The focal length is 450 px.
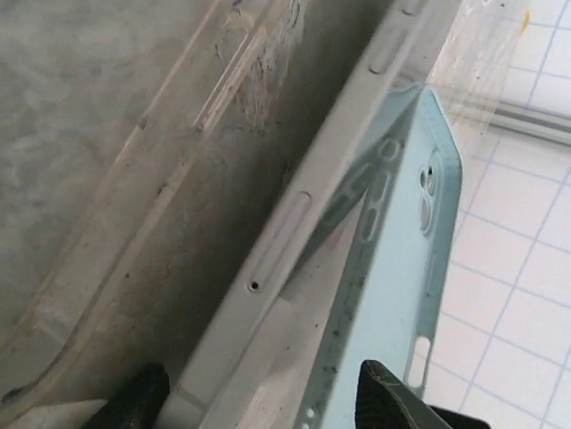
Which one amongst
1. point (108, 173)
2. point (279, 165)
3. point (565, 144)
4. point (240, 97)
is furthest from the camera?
point (565, 144)

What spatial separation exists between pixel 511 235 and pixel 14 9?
0.687m

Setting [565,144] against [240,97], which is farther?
[565,144]

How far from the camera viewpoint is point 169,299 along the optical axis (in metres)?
0.088

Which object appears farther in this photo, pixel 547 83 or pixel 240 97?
pixel 547 83

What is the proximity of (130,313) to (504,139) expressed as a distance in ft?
2.343

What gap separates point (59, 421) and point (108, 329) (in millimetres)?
17

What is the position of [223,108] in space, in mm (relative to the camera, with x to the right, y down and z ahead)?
(-11, -19, 80)

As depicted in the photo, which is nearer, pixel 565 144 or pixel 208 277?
pixel 208 277

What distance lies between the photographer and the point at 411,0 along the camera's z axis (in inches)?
4.55

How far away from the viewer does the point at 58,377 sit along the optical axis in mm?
67

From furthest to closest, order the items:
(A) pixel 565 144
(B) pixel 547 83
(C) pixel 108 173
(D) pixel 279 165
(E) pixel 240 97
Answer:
(A) pixel 565 144 > (B) pixel 547 83 > (D) pixel 279 165 > (E) pixel 240 97 > (C) pixel 108 173

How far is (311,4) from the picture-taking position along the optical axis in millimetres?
94

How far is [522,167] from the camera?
2.189 feet

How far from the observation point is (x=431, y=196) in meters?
0.199

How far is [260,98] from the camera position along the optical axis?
9.0 cm

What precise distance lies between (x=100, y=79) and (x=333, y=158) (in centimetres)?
5.1

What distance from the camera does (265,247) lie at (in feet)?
0.285

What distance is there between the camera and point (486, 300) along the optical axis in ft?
2.027

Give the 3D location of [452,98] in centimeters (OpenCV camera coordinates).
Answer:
(10.3, -7.2, 28.9)

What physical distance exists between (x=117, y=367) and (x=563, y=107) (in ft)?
2.319

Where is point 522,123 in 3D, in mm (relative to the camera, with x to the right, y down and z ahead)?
(335, -128, 663)
